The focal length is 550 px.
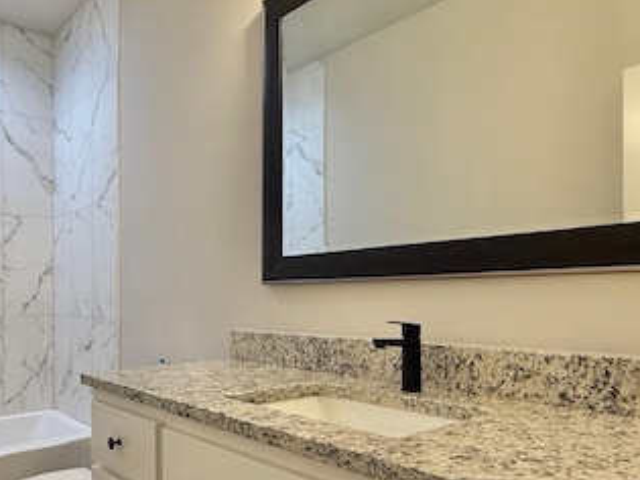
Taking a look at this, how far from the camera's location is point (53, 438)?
267 cm

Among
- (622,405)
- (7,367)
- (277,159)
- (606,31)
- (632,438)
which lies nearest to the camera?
(632,438)

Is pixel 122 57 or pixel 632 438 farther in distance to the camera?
pixel 122 57

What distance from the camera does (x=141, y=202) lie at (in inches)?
92.2

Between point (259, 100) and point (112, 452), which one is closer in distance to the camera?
point (112, 452)

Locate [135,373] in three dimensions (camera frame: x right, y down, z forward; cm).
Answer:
(-50, 36, 141)

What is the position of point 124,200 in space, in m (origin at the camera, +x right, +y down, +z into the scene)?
(-0.89, -0.17, 2.45)

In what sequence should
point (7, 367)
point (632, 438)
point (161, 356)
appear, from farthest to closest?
point (7, 367), point (161, 356), point (632, 438)

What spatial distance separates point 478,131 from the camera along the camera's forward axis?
4.31 ft

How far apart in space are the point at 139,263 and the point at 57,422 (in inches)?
46.7

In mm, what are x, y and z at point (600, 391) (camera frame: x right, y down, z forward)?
(475, 268, 998)

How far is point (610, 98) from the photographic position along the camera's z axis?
1123 millimetres

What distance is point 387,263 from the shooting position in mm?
1384

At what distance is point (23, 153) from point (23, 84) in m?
0.39

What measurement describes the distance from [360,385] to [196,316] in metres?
0.88

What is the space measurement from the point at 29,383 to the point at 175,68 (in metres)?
1.99

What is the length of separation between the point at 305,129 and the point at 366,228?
1.22ft

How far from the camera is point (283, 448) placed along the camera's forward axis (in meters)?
0.82

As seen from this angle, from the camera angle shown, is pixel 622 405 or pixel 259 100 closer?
pixel 622 405

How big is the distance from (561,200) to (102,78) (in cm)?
229

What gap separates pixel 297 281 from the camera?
1.59 meters

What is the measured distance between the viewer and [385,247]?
1410mm

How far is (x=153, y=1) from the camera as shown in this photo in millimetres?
2343
